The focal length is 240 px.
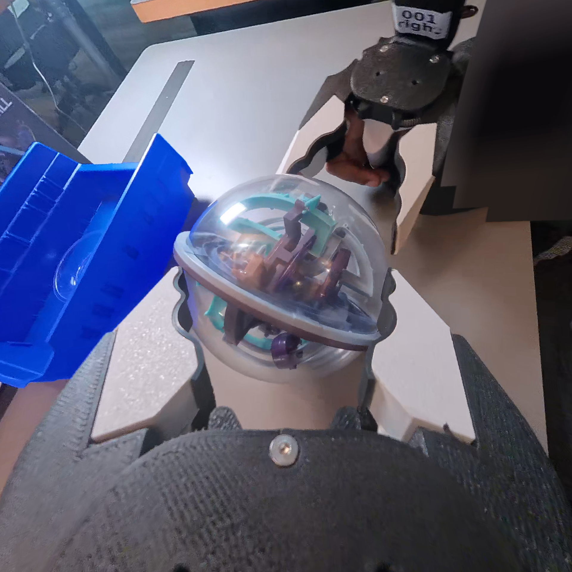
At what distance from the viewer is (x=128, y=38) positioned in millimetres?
2443

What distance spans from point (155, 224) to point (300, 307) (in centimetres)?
26.1

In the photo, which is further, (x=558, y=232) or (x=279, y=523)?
(x=558, y=232)

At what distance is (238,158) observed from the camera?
0.381 meters

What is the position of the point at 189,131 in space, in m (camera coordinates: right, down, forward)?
(-0.176, -0.281, 0.436)

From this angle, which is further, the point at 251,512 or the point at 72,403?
the point at 72,403

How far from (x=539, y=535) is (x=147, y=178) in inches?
13.84

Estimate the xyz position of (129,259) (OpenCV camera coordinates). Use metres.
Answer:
(-0.175, -0.030, 0.269)

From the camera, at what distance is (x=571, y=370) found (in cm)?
19.4

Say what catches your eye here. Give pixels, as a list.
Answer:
- clear plastic maze ball [281, 275]

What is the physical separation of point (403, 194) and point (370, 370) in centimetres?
16.6

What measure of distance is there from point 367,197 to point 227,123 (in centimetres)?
29.3

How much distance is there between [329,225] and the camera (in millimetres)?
138

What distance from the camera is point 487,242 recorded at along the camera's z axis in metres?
0.249

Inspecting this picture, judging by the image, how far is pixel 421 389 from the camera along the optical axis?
0.218 ft

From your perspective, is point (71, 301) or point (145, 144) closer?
point (71, 301)

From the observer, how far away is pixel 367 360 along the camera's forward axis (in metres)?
0.077

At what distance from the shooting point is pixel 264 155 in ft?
1.217
